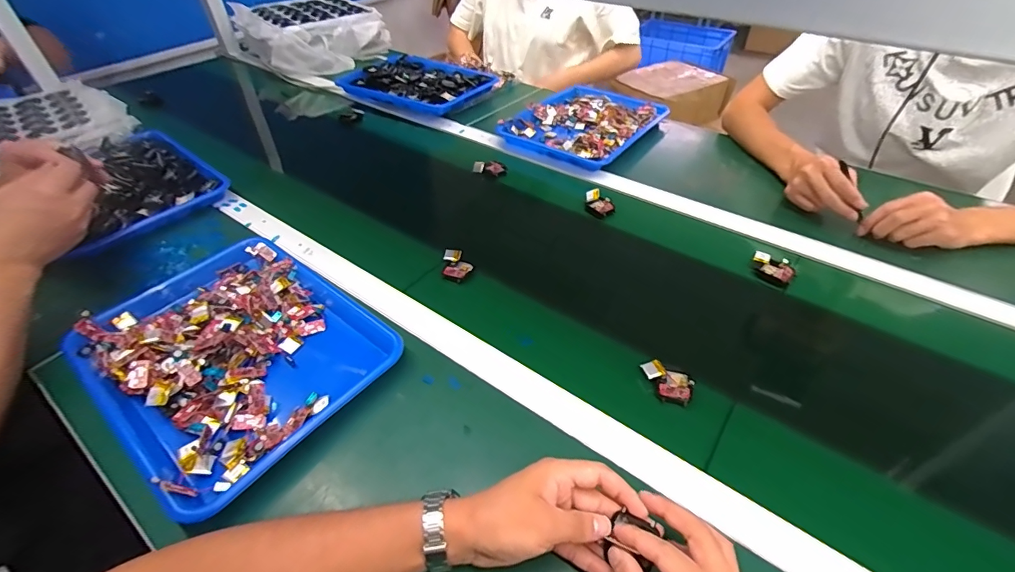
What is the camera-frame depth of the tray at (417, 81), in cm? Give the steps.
Edge pixels: (337, 84), (498, 77)
Actual size across the line of sight ≈ 38.9 cm
Apparent size = √((498 - 337)² + (84 - 77)²) = 161 px
Focal length ≈ 450 px
Distance = focal length · actual size / apparent size = 450 · 38.9 / 161 = 108.7 cm
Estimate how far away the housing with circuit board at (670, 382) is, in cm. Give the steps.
Edge pixels: (639, 367), (693, 393)
Actual size across the line of sight ≈ 6.5 cm
Apparent size = √((693 - 639)² + (393 - 367)²) = 60 px
Distance = focal length · actual size / apparent size = 450 · 6.5 / 60 = 48.8 cm
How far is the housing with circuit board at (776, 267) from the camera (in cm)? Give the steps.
Edge pixels: (751, 261), (795, 274)
Actual size across the line of sight ≈ 6.3 cm
Apparent size = √((795 - 751)² + (274 - 261)²) = 46 px
Distance = focal length · actual size / apparent size = 450 · 6.3 / 46 = 61.6 cm
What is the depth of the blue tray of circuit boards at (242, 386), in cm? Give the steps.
Edge pixels: (155, 495), (399, 333)
Actual size across the line of sight ≈ 33.6 cm
Apparent size = √((399 - 155)² + (495 - 333)²) = 293 px
Distance = focal length · actual size / apparent size = 450 · 33.6 / 293 = 51.6 cm
